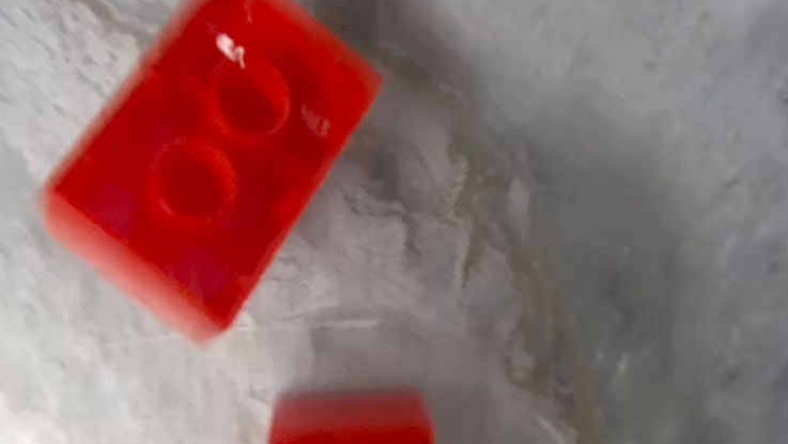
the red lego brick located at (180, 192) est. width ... 34 millimeters.
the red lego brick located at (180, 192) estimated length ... 52 millimeters.
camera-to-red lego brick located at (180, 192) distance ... 114 millimeters.
